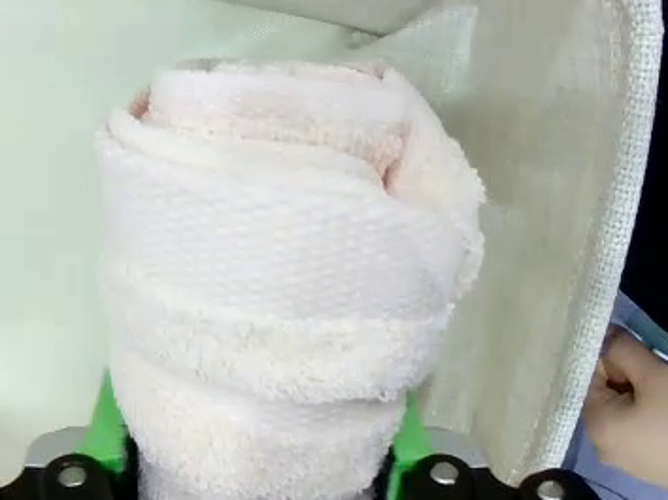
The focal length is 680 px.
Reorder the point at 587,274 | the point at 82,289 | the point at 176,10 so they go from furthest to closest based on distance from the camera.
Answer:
the point at 82,289, the point at 176,10, the point at 587,274

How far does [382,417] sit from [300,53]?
0.14 metres

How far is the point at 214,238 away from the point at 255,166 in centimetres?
1.2

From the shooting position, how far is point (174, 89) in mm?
103

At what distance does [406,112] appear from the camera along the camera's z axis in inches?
4.35

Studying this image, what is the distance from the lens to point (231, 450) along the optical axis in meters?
0.11

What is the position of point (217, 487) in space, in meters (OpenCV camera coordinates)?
(-0.019, 0.040, 0.108)

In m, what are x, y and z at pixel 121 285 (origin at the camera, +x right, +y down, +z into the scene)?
(-0.033, 0.006, 0.105)

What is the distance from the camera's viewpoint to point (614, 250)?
13.8cm

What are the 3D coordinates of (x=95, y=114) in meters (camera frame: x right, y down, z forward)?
(-0.075, -0.043, 0.204)

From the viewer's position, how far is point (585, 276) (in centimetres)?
14.4

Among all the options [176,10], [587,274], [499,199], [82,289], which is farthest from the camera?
[82,289]

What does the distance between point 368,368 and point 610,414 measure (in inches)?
11.72

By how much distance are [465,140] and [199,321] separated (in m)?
0.12

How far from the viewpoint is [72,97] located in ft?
0.65

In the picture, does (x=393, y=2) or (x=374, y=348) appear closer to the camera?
(x=374, y=348)

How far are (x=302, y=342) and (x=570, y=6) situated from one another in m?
0.10

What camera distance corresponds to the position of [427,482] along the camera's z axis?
0.11 m

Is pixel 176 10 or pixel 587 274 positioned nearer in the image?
pixel 587 274

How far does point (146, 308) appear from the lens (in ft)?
0.34

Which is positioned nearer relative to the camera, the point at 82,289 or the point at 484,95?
the point at 484,95

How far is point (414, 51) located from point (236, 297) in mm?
129

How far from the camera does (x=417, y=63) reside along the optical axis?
7.95 inches
